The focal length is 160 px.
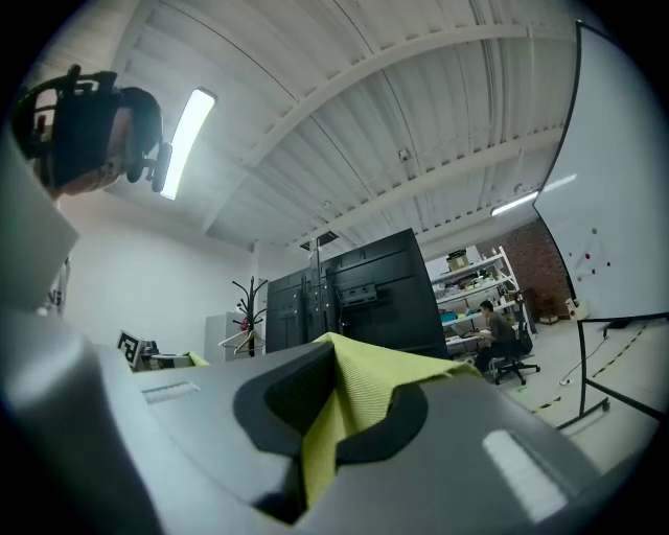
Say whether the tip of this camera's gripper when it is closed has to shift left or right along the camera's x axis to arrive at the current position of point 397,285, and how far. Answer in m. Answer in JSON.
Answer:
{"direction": "right", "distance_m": 0.304}

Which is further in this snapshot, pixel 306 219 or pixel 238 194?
pixel 306 219

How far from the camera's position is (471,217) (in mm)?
2549

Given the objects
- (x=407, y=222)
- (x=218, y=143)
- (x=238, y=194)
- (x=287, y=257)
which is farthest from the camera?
(x=287, y=257)

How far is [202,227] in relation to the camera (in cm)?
202.0

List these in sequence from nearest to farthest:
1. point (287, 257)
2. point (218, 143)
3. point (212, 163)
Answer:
1. point (218, 143)
2. point (212, 163)
3. point (287, 257)

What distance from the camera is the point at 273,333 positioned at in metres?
1.07

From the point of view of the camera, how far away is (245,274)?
2.49m

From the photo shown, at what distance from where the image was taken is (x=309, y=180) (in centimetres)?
178.0

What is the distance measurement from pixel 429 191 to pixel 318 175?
1647 millimetres

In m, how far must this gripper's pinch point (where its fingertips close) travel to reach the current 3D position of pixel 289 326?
1.02

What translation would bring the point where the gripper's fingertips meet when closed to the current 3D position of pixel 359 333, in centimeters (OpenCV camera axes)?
(12.6, 28.5, 63.2)

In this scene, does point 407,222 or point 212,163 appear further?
point 407,222

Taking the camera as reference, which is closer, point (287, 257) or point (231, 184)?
point (231, 184)

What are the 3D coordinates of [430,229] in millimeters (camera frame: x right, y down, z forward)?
(2027, -774, 3024)

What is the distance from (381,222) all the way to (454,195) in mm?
1340

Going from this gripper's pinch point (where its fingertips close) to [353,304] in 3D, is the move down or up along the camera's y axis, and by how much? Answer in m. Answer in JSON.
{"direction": "down", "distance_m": 0.128}

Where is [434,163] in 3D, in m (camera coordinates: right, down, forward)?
(1.255, -1.294, 1.596)

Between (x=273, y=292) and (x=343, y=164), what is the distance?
1.55 m

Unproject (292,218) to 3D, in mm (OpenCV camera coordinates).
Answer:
(-682, -744, 2406)

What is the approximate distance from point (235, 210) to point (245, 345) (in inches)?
75.15

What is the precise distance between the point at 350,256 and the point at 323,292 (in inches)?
10.38

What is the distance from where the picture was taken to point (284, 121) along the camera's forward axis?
1.00m

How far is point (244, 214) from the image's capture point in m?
2.14

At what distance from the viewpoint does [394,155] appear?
60.04 inches

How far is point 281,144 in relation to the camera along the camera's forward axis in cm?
131.6

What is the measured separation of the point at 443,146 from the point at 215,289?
3.57 meters
